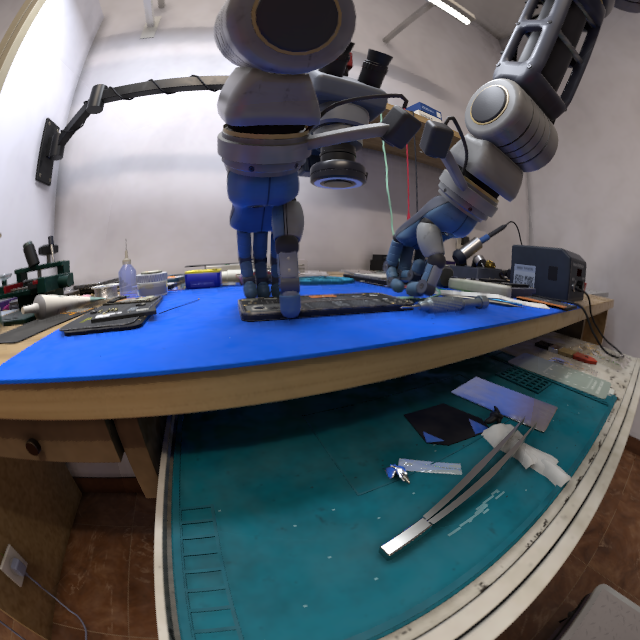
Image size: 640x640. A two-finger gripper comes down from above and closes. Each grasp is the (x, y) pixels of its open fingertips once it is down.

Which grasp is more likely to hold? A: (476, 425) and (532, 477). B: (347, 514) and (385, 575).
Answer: A

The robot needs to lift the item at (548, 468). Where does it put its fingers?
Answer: [[462, 459], [498, 503]]

